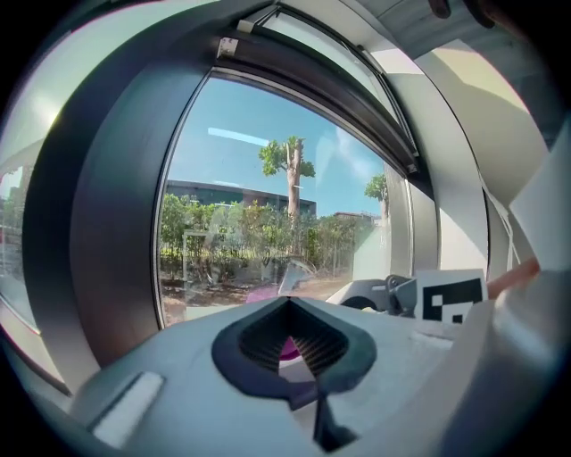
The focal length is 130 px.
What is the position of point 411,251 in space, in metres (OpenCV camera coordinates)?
(0.597, 0.098, 0.518)

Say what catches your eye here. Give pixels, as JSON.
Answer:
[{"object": "glass", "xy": [268, 214]}]

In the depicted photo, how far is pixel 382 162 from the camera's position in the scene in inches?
18.99

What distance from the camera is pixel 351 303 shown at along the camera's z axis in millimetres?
159

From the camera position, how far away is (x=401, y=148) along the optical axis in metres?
0.393

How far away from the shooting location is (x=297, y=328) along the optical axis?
3.55 inches

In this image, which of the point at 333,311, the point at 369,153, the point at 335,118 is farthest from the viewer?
the point at 369,153

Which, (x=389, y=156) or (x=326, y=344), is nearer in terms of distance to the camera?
(x=326, y=344)

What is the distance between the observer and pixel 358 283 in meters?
0.168

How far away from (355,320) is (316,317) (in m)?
0.023

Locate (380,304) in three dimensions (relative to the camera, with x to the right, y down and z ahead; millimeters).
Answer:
(111, 89, 133)

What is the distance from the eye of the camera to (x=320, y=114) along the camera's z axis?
0.302 m

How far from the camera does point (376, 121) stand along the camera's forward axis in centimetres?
31.4

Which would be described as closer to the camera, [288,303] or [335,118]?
[288,303]

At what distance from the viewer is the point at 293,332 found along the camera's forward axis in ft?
0.310

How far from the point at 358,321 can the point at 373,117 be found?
51.3 cm

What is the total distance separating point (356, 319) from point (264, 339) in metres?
0.058

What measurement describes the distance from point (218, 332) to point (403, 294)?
0.166 metres
